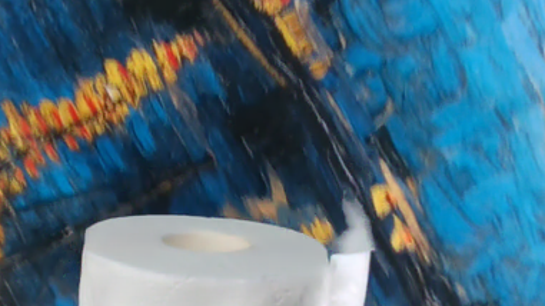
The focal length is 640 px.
Tell me the distance from the viewpoint to the point at (192, 120).
Answer:
0.360 m
What's the camera's distance to the point at (215, 126)?
Answer:
0.362 m
What's the camera depth reading for the point at (179, 17)?
Answer:
0.355 m
the camera and the point at (35, 153) less than 0.2 m apart? (Y/N)
Answer:
N
I'd like the distance from the camera to the point at (27, 178).
Answer:
0.350 m
Work out how far the point at (27, 178) is from the point at (35, 153).
Answer:
0.014 m
What's the z-distance of the point at (92, 10) from the camera?
Answer:
0.348 m
